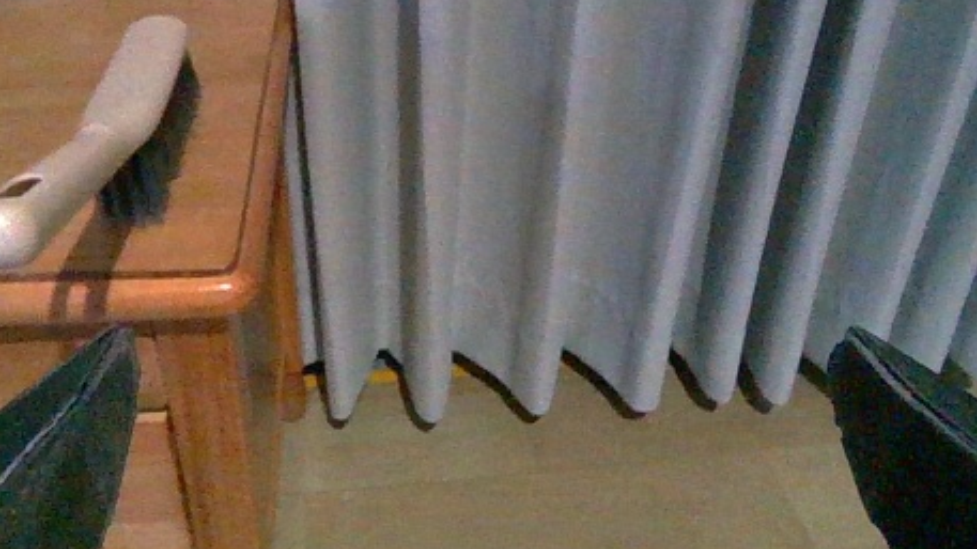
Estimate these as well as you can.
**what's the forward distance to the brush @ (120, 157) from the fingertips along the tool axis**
about 27.3 centimeters

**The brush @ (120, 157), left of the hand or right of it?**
left

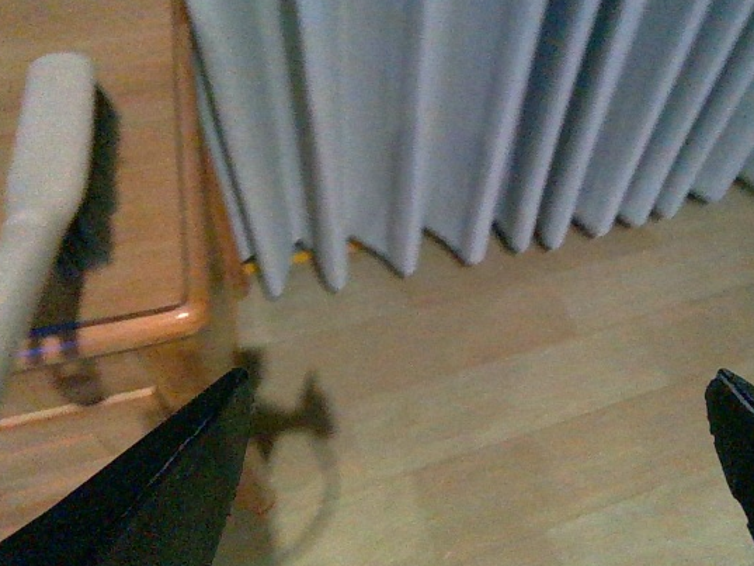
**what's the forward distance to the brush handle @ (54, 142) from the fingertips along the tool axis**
about 24.3 centimeters

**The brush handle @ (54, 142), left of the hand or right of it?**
left

